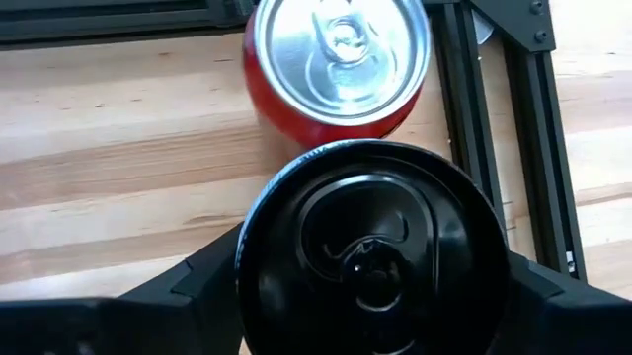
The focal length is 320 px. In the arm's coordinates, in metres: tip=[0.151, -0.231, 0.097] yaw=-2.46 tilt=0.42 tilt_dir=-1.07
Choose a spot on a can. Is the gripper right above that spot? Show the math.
Can: pixel (371, 267)
Spot straight below the gripper: (353, 231)
Error right in the image ~ -0.003 m
Error up in the image ~ -0.003 m
Image right, in the arm's axes = (cos(yaw), sin(yaw)) = (cos(-2.46), sin(-2.46)) = (-0.777, -0.630)
Image up, in the arm's axes = (-sin(yaw), cos(yaw)) = (0.630, -0.777)
Move = error right * image right + error up * image up = -0.003 * (-0.777, -0.630) + (-0.003) * (0.630, -0.777) = (0.000, 0.004) m
New position = tip + move = (0.151, -0.231) + (0.000, 0.004) = (0.151, -0.227) m
Length of the move = sqrt(0.000**2 + 0.004**2) = 0.004 m
Lined up (within 0.02 m)? 0.004 < 0.02, so yes
